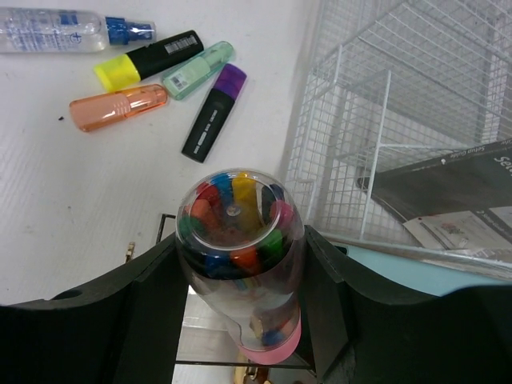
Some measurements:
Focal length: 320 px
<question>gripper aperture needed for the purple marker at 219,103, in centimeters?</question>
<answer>About 2.5 centimeters across.</answer>
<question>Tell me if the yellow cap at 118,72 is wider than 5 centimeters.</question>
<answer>nope</answer>
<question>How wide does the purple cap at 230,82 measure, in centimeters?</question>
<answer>Around 2.5 centimeters across.</answer>
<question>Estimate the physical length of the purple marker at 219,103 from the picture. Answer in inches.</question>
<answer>Estimated 4.1 inches.</answer>
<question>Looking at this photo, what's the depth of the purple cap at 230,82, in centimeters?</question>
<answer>That's 31.9 centimeters.</answer>
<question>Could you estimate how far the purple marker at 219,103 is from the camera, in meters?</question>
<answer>Estimated at 0.314 meters.</answer>
